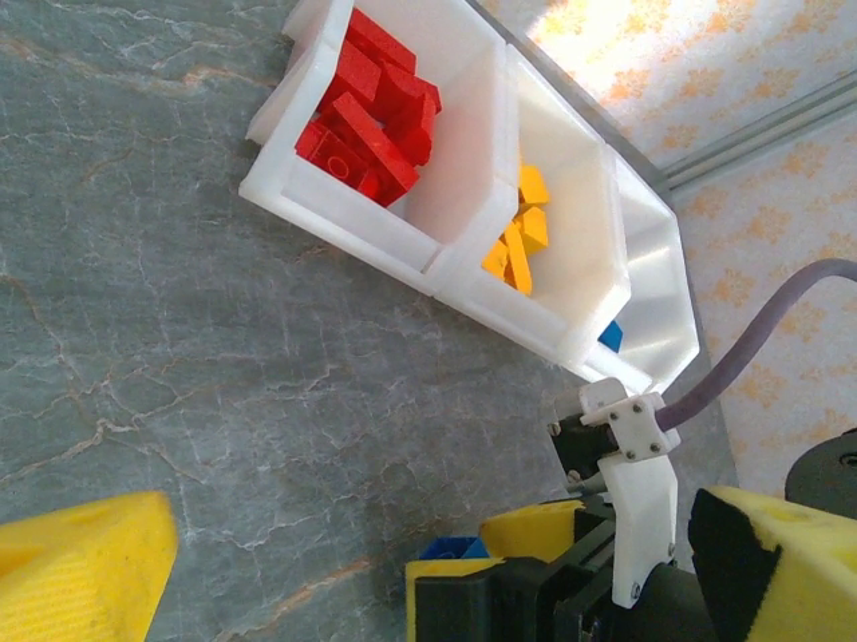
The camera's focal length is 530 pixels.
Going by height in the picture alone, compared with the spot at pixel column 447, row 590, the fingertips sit higher.
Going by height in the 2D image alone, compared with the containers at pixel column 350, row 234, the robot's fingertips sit lower.
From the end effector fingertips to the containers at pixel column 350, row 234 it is 19 cm.
